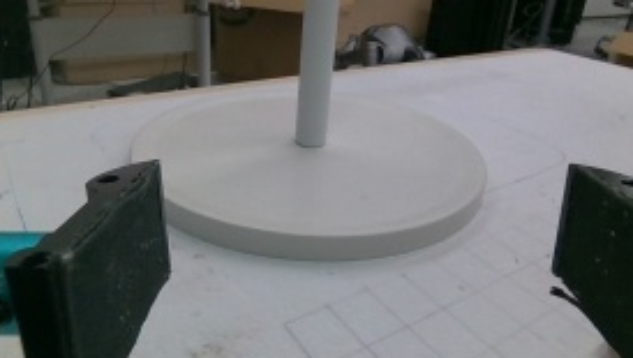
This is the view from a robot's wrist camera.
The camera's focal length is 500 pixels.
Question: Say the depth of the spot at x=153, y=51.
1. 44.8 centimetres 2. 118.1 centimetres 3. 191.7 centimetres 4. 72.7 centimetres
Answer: 3

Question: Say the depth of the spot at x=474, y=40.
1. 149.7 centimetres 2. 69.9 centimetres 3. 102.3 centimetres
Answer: 1

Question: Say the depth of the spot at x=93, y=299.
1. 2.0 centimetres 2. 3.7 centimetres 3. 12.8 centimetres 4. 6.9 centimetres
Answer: 4

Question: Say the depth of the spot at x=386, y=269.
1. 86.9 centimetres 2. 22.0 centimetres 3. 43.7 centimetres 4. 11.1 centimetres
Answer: 2

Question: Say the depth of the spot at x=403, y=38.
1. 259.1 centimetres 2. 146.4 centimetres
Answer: 1

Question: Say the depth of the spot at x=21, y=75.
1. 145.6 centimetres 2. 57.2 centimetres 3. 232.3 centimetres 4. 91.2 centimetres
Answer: 3

